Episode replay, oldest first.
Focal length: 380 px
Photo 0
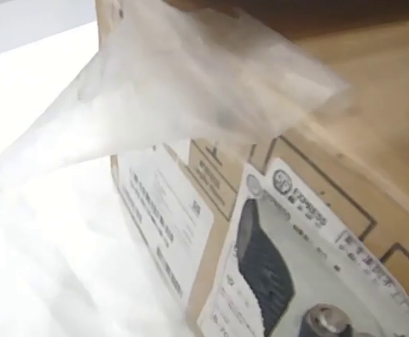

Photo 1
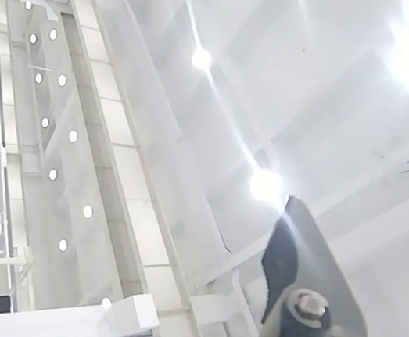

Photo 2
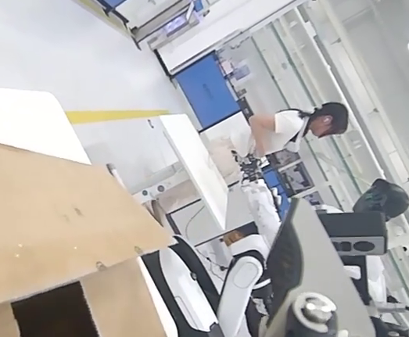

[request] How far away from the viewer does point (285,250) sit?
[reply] roughly 0.114 m
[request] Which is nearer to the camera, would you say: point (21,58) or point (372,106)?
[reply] point (21,58)
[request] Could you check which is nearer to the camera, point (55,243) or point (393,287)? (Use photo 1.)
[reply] point (393,287)
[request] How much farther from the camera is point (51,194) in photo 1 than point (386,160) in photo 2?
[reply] 1.303 m
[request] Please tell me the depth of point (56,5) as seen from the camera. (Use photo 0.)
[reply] roughly 1.783 m
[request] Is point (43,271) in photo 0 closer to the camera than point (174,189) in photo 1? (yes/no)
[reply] yes
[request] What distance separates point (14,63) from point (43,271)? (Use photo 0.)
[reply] roughly 0.261 m
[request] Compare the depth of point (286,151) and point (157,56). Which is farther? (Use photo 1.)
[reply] point (157,56)
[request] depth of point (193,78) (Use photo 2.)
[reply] roughly 6.726 m
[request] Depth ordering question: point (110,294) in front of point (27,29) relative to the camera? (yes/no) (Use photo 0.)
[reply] yes
